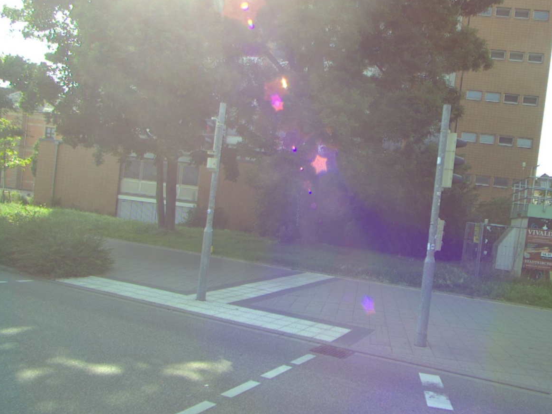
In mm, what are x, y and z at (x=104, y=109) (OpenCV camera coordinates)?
(-6710, -3671, 19732)

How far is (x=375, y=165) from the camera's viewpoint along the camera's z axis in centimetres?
1648

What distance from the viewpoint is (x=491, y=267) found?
16.1 meters

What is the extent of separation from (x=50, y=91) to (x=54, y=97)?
360 centimetres

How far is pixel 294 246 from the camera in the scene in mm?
20080

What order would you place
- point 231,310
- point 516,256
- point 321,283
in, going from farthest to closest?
point 516,256
point 321,283
point 231,310

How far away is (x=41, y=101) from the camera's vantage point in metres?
20.7

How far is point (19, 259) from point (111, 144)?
10597 millimetres

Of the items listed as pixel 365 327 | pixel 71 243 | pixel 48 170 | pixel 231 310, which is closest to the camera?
pixel 365 327

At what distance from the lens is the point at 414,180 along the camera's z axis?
16.4 metres

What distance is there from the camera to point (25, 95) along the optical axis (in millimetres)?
20493

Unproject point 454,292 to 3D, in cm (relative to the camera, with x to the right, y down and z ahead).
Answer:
(477, 220, 1200)

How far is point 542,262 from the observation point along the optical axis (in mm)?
13392

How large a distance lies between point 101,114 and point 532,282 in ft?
60.0

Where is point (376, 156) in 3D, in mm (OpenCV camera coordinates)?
(3539, -1691, 16166)

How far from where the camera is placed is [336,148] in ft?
49.7

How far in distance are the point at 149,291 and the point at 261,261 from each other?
6.09 metres

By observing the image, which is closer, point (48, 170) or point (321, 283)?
point (321, 283)

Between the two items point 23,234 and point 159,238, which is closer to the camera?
point 23,234

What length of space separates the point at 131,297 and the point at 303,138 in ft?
27.3

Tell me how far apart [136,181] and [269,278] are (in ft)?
77.9

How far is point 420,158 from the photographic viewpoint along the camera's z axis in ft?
54.1

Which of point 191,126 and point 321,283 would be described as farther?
point 191,126
